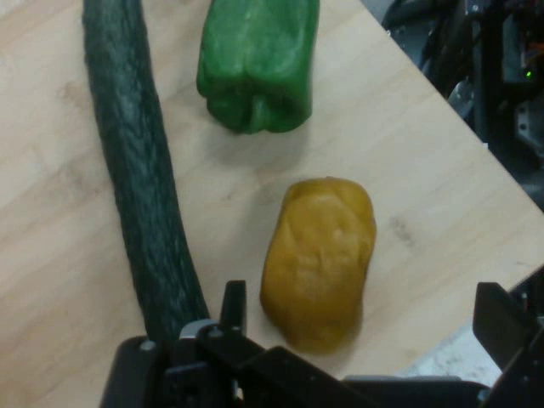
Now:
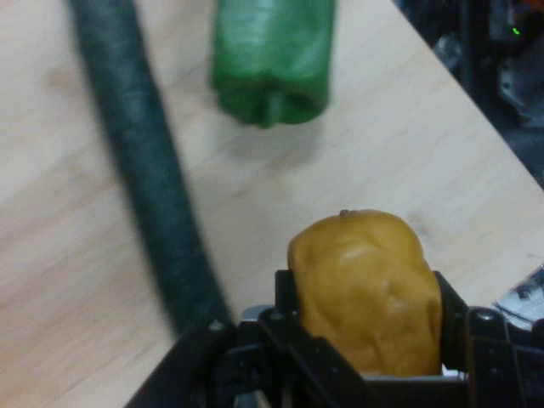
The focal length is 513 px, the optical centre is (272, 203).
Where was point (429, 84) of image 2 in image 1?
[414, 98]
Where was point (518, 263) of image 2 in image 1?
[506, 273]
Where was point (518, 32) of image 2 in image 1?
[530, 74]
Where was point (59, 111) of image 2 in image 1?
[66, 120]
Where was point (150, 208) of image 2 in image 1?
[135, 201]
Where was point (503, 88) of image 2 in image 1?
[520, 130]
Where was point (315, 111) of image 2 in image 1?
[299, 118]
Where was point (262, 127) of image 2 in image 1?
[249, 135]
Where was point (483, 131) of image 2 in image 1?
[468, 142]
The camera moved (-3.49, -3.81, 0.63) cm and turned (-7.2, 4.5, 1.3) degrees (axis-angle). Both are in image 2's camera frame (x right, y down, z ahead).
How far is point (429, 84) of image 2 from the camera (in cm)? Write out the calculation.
Same point in image 1: (414, 98)
Lens distortion: small
Without the rotation = (414, 98) rotated by (7.2, -4.5, -1.3) degrees = (372, 28)
Parallax in x = 372 − 429 = -57 px
Pixels from centre = 372 − 272 = 100 px
Depth = (focal length × move right − pixels from centre × move ahead) ÷ parallax = (513 × (-3.49) − 100 × 0.63) ÷ (-57) = (-1790.37 − 63) ÷ (-57) = -1853.37 ÷ (-57) = 32.5 cm
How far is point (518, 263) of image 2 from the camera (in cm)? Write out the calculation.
Same point in image 1: (506, 273)
Lens distortion: small
Without the rotation = (506, 273) rotated by (7.2, -4.5, -1.3) degrees = (458, 202)
Parallax in y = 202 − 263 = -61 px
Pixels from centre = 202 − 203 = -1 px
Depth = (focal length × move down − pixels from centre × move ahead) ÷ parallax = (513 × (-3.81) − (-1) × 0.63) ÷ (-61) = (-1954.53 − (-0.63)) ÷ (-61) = -1953.9 ÷ (-61) = 32.0 cm
